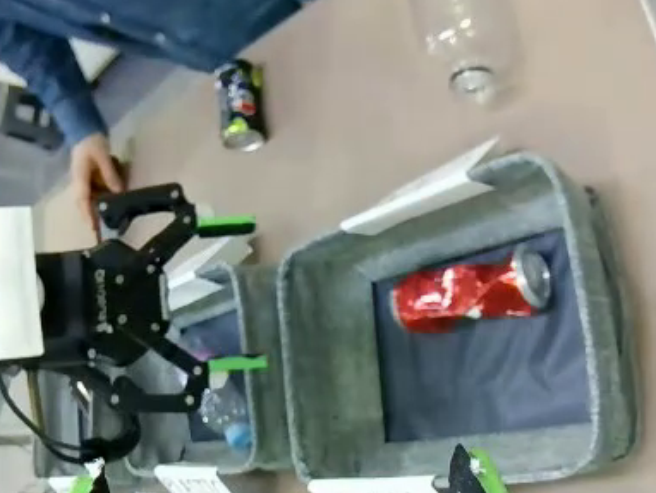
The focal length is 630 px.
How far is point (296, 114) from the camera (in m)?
0.721
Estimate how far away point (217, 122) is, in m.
0.843
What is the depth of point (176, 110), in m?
0.925
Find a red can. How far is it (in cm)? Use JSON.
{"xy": [471, 287], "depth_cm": 48.3}
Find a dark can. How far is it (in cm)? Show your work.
Position in the image: (241, 102)
Endpoints: (219, 108), (263, 103)
Apparent size = √((263 - 219)² + (108 - 103)²) = 44 px
Physical size ≈ 5.6 cm
Distance = focal length × physical size / apparent size = 630 × 5.6 / 44 = 80.2 cm
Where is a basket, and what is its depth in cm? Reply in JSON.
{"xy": [598, 335], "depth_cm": 36.7}
